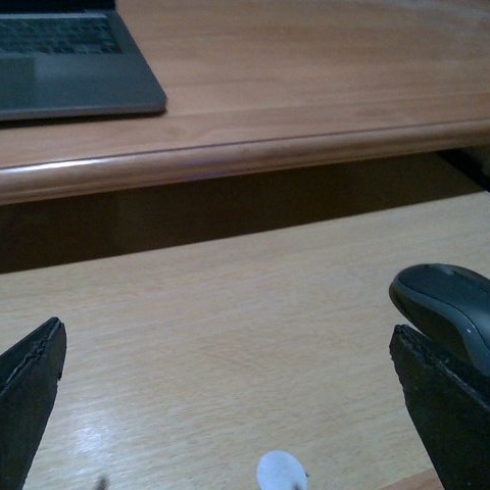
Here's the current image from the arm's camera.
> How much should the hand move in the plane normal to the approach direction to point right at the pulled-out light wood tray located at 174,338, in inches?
Just 0.8 in left and 4.0 in down.
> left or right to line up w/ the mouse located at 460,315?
Easy: right.
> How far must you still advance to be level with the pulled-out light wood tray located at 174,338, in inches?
Around 4.4 in forward.
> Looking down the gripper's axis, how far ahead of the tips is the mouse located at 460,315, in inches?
About 4.4 in along the axis.
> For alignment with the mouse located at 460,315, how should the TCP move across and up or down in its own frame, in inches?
It's 6.0 in right and 3.4 in down in the gripper's frame.
